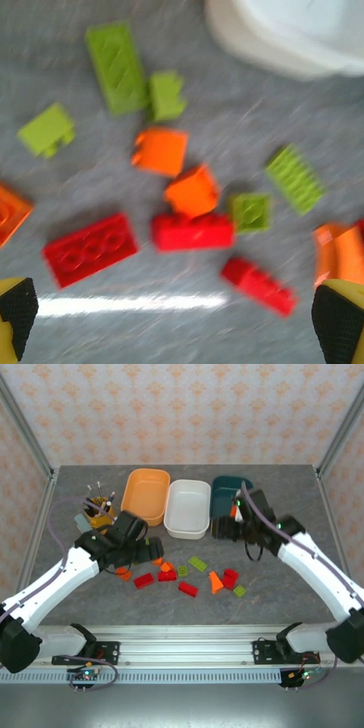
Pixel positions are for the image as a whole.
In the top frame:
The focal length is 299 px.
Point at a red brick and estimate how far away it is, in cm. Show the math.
Location: (89, 249)
Opposite edges: (51, 267), (131, 230)
Span in pixels = sqrt((131 - 51)**2 + (267 - 230)**2) = 88 px
Actual span ~ 6.3 cm
Distance = focal length * actual span / span in pixels = 299 * 6.3 / 88 = 21.4 cm
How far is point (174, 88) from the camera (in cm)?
22.2
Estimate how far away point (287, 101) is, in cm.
28.8
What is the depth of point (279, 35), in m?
0.205
